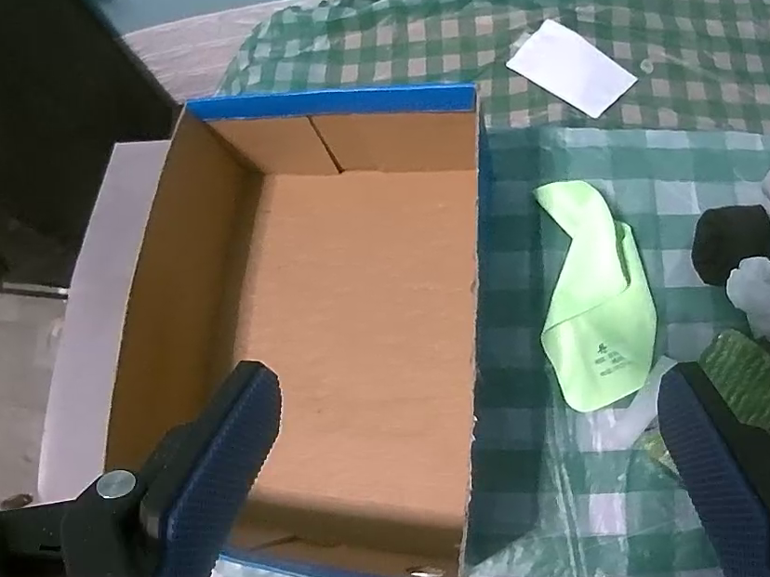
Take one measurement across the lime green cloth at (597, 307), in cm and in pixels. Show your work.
True size ≈ 15.8 cm
Edge pixels: (593, 187), (601, 408)
Size in the image = √((601 - 593)² + (408 - 187)²) = 221 px
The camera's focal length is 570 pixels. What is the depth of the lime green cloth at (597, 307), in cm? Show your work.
Depth = focal length × true size / size in the image = 570 × 15.8 / 221 = 40.8 cm
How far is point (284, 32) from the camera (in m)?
0.97
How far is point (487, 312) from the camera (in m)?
0.41
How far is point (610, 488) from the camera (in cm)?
34.4
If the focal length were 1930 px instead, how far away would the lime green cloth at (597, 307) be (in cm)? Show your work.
Depth = focal length × true size / size in the image = 1930 × 15.8 / 221 = 138.0 cm
